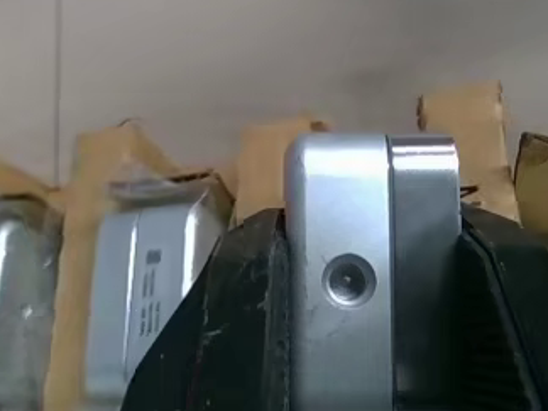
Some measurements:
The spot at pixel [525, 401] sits sixty-one millimetres from the camera.
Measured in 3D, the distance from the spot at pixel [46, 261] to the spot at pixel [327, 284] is ninety-one millimetres.
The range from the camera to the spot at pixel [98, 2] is two hundred thirty-four millimetres.
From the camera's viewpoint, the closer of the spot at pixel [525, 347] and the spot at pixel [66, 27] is the spot at pixel [525, 347].
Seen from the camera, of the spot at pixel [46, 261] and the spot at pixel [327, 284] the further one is the spot at pixel [46, 261].
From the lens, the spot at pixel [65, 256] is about one hundred fifty-five millimetres away.
